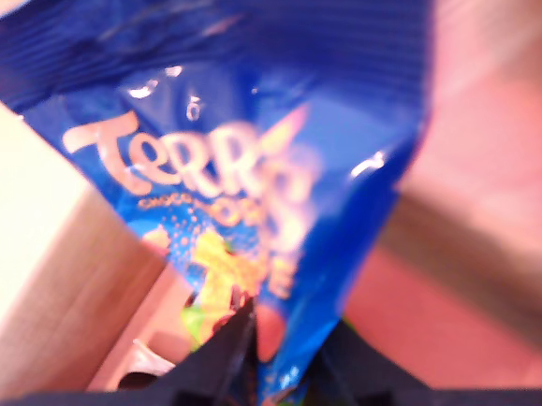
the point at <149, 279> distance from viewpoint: 21.3cm
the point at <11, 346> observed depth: 17.2cm
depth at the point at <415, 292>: 16.8cm
